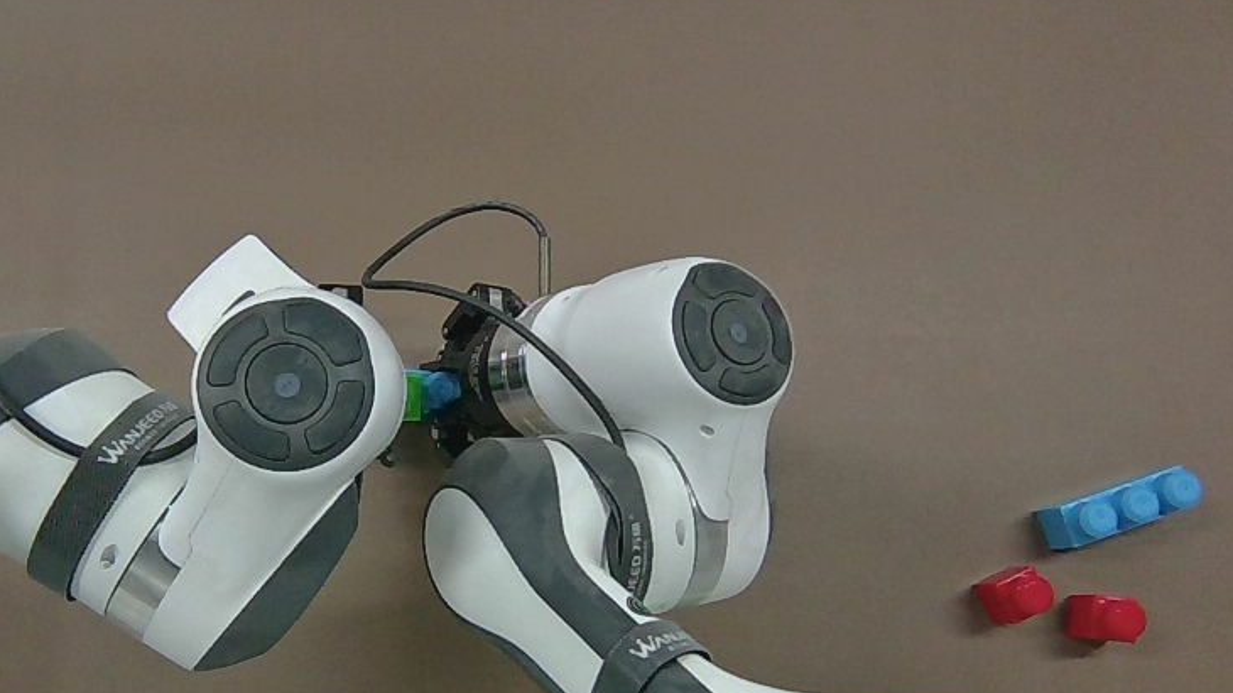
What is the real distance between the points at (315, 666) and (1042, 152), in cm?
67.2
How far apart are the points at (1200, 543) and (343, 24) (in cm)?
74.8
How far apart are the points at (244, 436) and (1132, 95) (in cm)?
78.4
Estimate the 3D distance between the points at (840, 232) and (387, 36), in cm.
37.8
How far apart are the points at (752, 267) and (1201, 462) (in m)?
0.355
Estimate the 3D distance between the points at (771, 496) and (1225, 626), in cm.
48.1
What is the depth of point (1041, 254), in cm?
87.6
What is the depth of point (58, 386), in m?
0.484
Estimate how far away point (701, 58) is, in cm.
89.1
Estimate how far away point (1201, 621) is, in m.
0.845
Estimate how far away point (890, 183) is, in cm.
88.2
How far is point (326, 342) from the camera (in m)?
0.454
